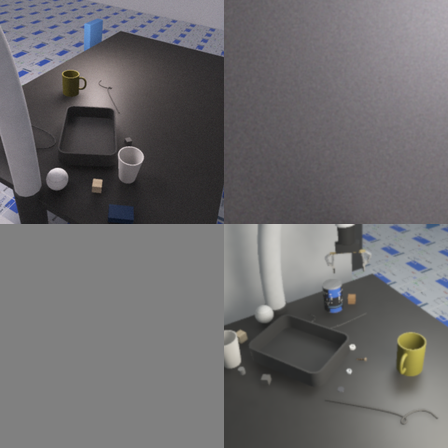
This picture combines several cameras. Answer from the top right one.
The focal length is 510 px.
[INFO] the spot at pixel (316, 57) distance from lens: 0.227 m
[INFO] direct distance the spot at pixel (445, 46)–the spot at pixel (285, 59): 0.072 m
[INFO] Euclidean the spot at pixel (316, 57)–the spot at pixel (446, 103): 0.062 m
[INFO] sensor-to-spot at pixel (446, 103) distance: 0.230 m
[INFO] depth of the spot at pixel (285, 59): 0.227 m
[INFO] camera-to-spot at pixel (405, 11) distance: 0.226 m
[INFO] sensor-to-spot at pixel (445, 46) distance: 0.227 m
